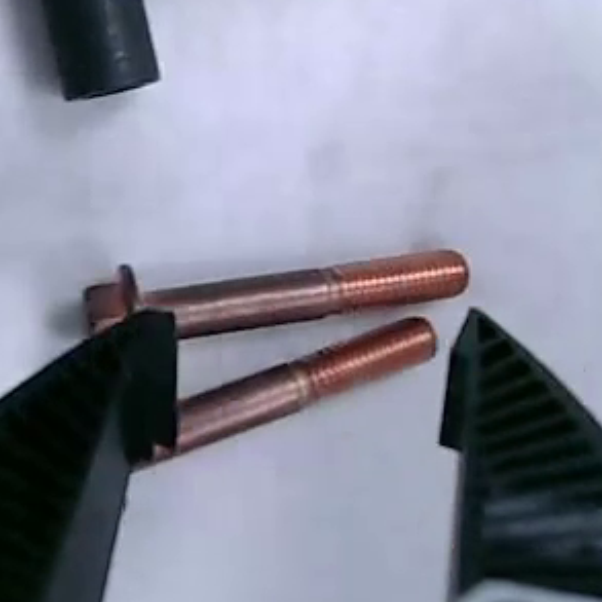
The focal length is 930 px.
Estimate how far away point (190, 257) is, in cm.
17.3
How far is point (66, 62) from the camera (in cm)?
16.0
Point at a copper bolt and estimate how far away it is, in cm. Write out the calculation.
Position in the image: (307, 294)
Edge pixels: (85, 305), (464, 287)
Apparent span = √((464 − 85)² + (305 − 287)²) = 379 px
Physical span ≈ 7.2 cm
Depth = focal length × physical span ÷ apparent span = 930 × 7.2 ÷ 379 = 17.7 cm
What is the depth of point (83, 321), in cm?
17.1
